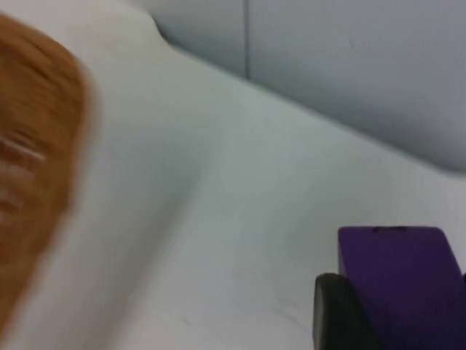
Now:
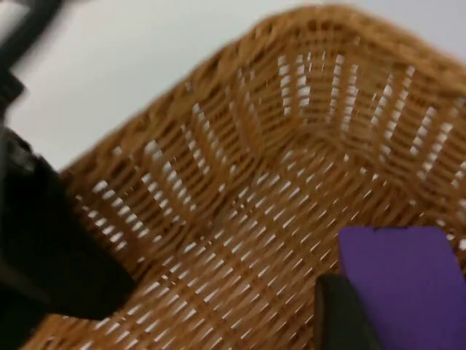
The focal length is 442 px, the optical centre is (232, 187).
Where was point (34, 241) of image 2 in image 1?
out of view
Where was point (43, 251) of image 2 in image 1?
out of view
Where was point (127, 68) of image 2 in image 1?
out of view
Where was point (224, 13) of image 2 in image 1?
out of view
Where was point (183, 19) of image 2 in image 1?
out of view
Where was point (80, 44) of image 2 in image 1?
out of view
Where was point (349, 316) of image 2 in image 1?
on the gripper
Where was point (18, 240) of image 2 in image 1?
out of view
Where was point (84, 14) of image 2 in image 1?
out of view
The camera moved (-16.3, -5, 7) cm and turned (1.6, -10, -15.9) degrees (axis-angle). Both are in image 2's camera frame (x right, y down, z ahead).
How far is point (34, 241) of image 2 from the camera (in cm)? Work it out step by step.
In image 1: out of view, so can't triangulate
Depth ≈ 16.6 cm
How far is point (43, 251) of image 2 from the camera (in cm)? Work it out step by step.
In image 1: out of view, so can't triangulate
Depth ≈ 17.0 cm
